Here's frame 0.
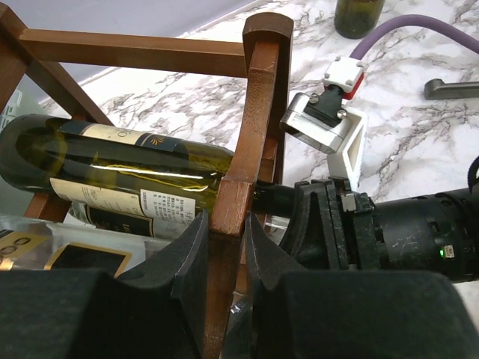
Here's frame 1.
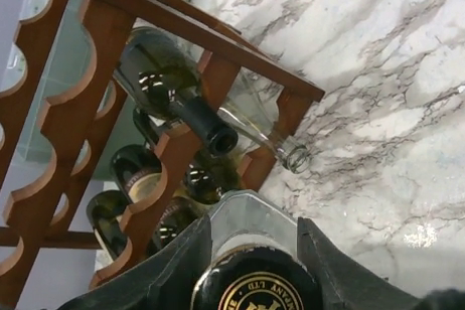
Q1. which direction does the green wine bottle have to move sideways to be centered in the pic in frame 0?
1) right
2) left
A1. 1

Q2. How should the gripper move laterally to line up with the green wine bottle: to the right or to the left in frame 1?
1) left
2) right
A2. 1

